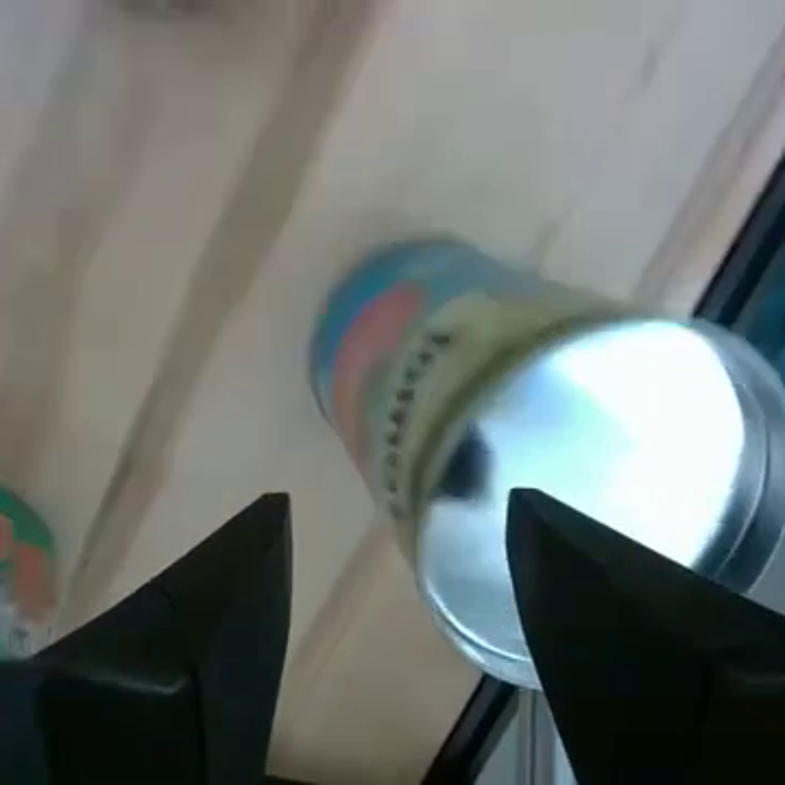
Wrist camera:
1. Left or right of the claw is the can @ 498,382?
Right.
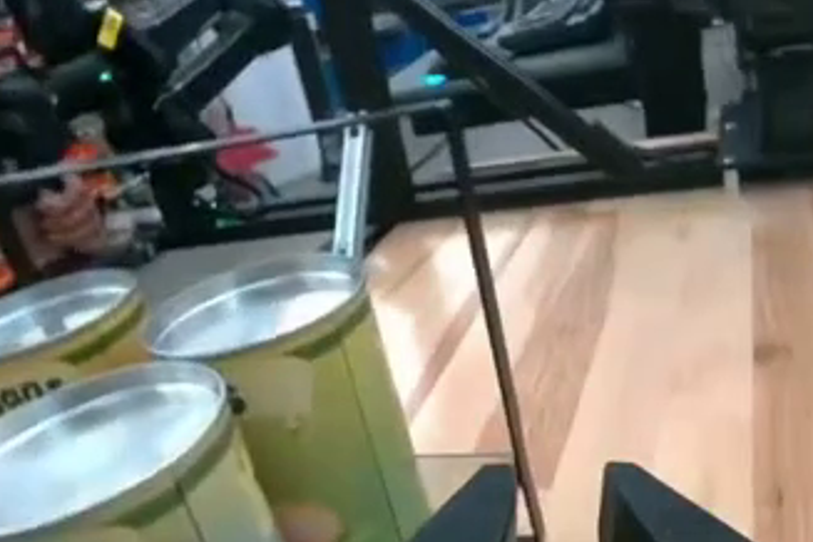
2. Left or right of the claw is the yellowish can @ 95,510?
Left.
